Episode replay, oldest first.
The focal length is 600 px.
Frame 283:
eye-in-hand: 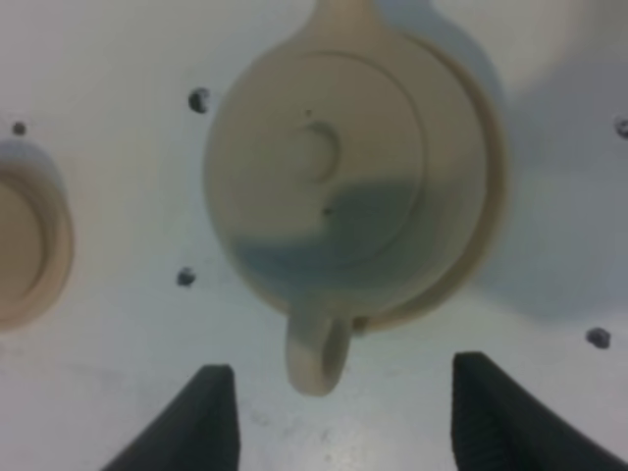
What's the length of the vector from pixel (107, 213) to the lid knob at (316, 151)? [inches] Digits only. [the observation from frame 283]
4.9

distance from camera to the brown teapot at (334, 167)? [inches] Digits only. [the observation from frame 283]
6.2

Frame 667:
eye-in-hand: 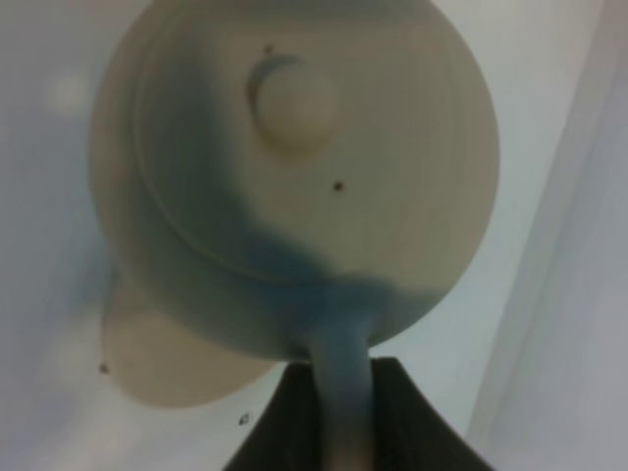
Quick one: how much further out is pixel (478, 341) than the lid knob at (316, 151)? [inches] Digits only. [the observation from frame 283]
2.2

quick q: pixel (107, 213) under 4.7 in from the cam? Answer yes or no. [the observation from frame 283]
No

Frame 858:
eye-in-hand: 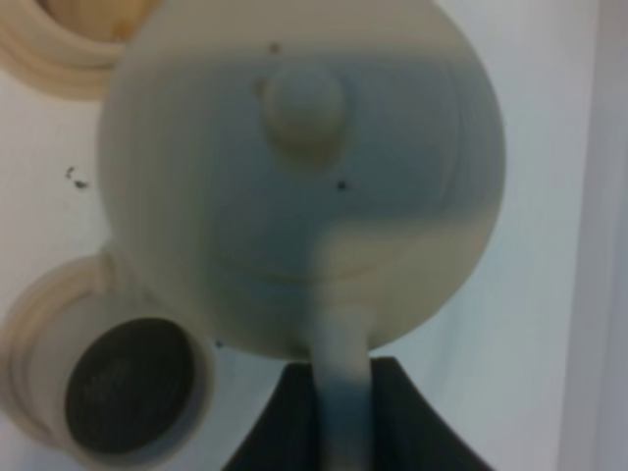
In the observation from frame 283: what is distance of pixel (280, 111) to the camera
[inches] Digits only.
6.4

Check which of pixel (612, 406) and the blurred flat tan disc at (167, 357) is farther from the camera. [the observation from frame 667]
pixel (612, 406)

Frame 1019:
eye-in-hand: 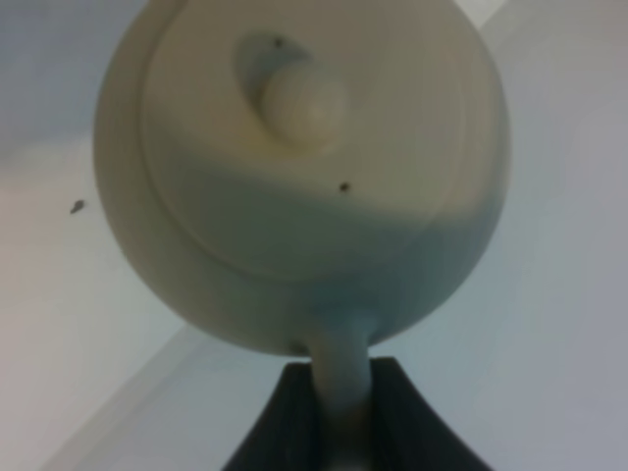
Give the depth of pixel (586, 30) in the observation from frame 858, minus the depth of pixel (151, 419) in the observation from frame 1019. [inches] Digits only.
-3.4

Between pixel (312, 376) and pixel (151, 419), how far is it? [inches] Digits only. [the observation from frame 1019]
17.1

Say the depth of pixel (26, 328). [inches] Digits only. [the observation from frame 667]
8.1

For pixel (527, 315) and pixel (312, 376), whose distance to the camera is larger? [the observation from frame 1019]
pixel (527, 315)

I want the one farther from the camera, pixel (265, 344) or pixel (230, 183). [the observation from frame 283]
pixel (265, 344)

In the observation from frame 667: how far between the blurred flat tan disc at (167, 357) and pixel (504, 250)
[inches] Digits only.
11.7

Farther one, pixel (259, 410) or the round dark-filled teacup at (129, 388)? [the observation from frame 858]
pixel (259, 410)

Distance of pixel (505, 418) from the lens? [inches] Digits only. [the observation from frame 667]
22.6

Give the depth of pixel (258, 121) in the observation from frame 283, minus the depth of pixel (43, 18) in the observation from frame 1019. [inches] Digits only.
-1.1

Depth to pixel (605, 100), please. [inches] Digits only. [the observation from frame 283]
8.1

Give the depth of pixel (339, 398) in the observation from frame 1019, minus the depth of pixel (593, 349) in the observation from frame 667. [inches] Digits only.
-15.4

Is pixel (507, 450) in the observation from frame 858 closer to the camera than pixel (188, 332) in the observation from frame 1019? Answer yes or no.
Yes

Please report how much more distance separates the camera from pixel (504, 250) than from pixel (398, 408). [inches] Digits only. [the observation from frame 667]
14.4

